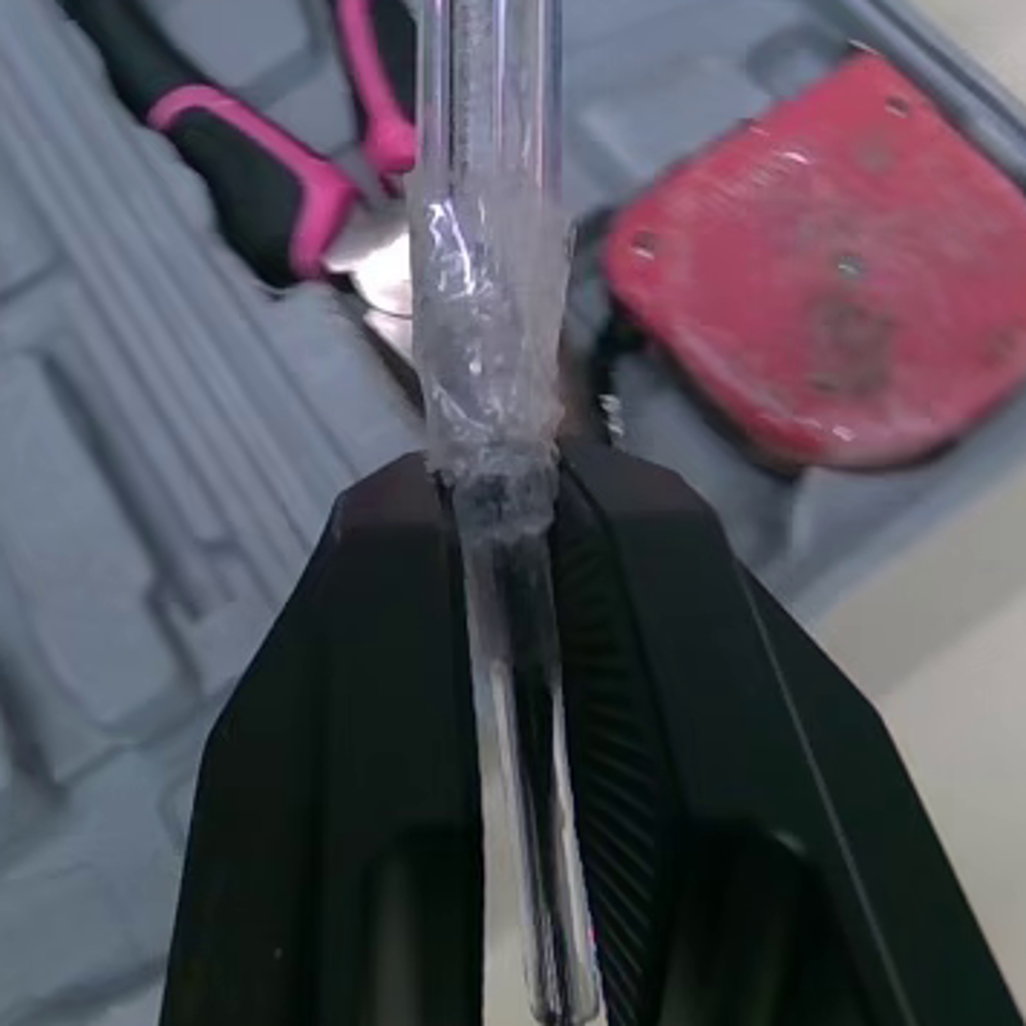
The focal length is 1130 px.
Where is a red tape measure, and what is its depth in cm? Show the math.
Position in the image: (834, 304)
Opposite edges: (715, 141), (982, 420)
Apparent size = sqrt((982 - 715)^2 + (420 - 141)^2) = 386 px
Real size: about 5.8 cm
Distance from the camera = focal length * real size / apparent size = 1130 * 5.8 / 386 = 17.0 cm
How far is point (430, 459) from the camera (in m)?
0.09
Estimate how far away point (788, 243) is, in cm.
17.0
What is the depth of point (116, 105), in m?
0.20
